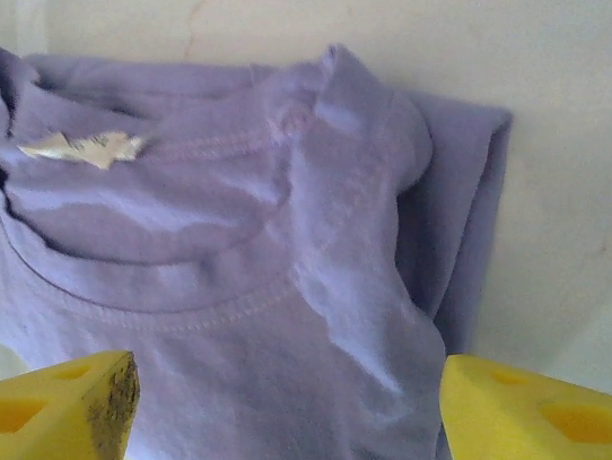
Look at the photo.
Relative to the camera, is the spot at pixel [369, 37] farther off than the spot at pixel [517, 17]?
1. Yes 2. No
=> 1. Yes
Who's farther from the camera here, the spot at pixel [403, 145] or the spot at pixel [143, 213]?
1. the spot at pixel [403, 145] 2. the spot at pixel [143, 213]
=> 2. the spot at pixel [143, 213]
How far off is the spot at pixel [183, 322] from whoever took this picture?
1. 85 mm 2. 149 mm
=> 2. 149 mm
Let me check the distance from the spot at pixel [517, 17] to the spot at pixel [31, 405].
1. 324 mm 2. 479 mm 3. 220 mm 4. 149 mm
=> 4. 149 mm
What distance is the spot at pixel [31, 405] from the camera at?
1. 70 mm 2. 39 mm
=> 1. 70 mm
